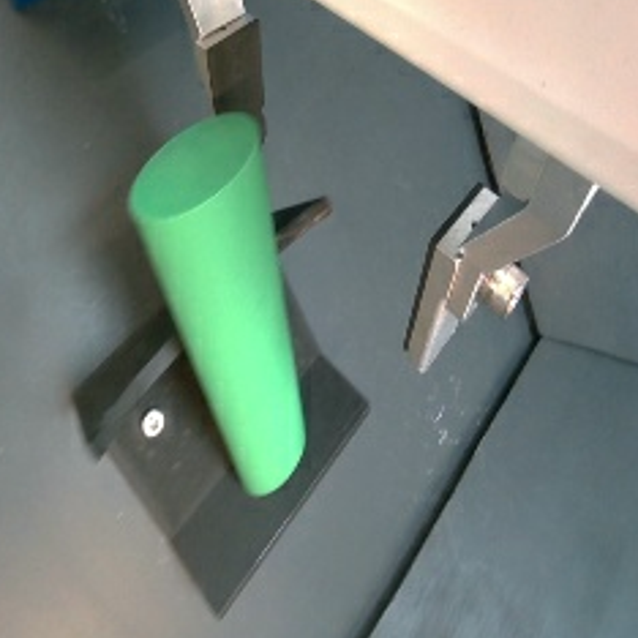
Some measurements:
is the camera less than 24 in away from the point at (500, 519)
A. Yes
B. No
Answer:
A. Yes
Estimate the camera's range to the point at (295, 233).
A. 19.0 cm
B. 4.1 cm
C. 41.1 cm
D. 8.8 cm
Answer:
A. 19.0 cm
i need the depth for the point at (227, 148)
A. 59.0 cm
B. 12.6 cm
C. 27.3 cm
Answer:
B. 12.6 cm
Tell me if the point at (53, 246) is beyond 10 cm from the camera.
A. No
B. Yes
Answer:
B. Yes
